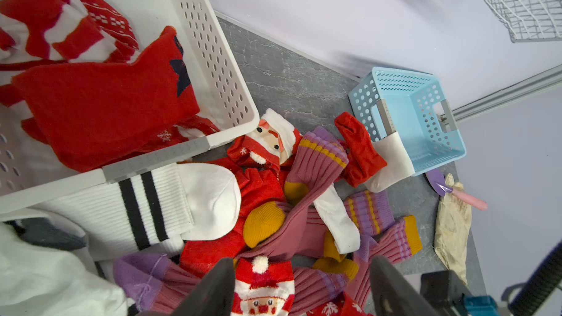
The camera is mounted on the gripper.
Prompt: In the camera image, the white black-striped sock at <143, 207> is absent from which side of the Santa sock at <262, 292>: right or left?
Response: Right

Prompt: If the red white-cuffed sock at <362, 152> and the white black-striped sock at <143, 207> swapped places, would the red white-cuffed sock at <362, 152> end up farther left in the picture?
Response: Yes

Prompt: Towing the red white-cuffed sock at <362, 152> and the white black-striped sock at <143, 207> away from the lens together, is the white black-striped sock at <143, 207> the trailing one?
Response: Yes

Prompt: If you index the photo as a matrix with rows counted from the top, does the Santa sock at <262, 292> sit in a later row than the white black-striped sock at <143, 207>?
Response: Yes

